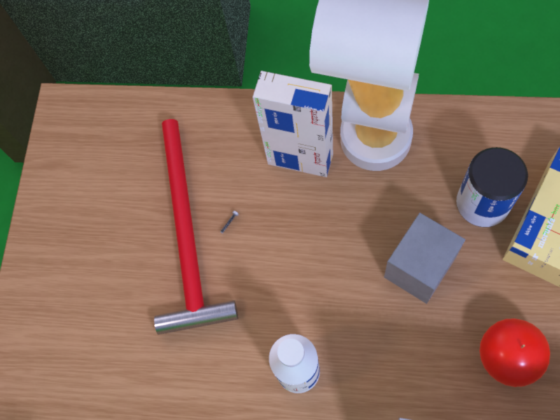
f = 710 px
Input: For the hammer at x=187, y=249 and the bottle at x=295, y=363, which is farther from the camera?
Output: The hammer
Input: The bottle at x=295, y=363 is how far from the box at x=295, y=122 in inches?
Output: Around 11.8 inches
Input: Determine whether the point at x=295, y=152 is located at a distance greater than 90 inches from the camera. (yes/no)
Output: No
